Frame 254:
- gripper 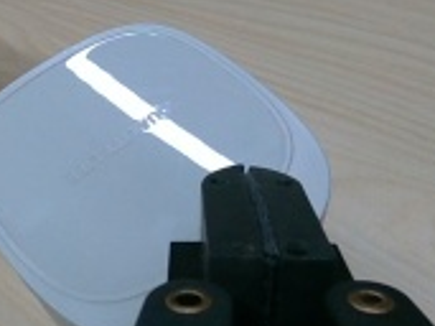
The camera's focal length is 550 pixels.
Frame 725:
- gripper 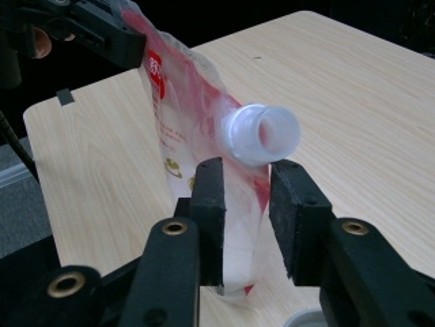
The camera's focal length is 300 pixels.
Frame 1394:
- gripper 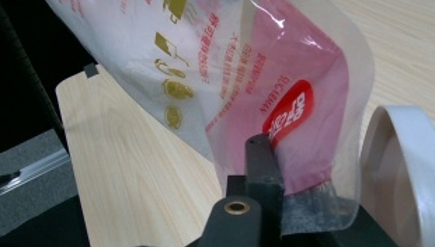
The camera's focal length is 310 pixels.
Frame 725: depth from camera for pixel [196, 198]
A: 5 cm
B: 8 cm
B: 8 cm
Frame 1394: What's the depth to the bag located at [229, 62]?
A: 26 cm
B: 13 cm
B: 13 cm
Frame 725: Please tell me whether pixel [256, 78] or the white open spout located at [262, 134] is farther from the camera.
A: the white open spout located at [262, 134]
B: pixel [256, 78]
B: pixel [256, 78]
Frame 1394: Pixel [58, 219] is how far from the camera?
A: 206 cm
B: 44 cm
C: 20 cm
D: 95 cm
B: 44 cm
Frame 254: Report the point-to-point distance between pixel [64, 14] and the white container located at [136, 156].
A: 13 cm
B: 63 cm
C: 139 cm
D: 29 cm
D: 29 cm
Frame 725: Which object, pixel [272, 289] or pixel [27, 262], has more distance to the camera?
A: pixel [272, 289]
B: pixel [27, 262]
B: pixel [27, 262]
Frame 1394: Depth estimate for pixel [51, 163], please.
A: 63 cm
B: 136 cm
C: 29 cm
B: 136 cm
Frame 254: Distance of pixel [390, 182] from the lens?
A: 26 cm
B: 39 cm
A: 26 cm
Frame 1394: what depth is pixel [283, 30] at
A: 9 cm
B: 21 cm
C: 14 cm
A: 9 cm
